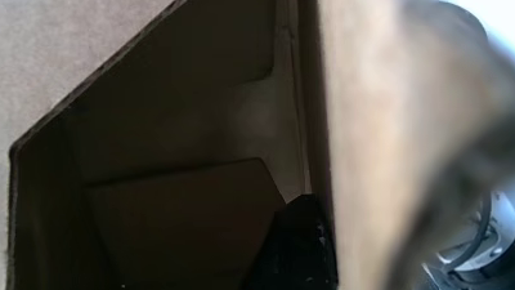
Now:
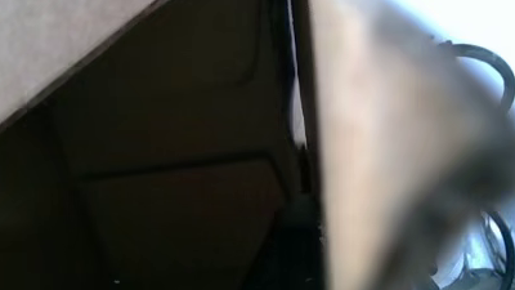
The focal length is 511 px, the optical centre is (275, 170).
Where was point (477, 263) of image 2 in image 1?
hidden
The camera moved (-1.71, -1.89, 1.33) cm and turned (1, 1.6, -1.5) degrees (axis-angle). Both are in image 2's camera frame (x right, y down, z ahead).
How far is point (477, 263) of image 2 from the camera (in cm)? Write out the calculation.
Same point in image 1: hidden, so can't triangulate
Estimated depth ≈ 29.4 cm
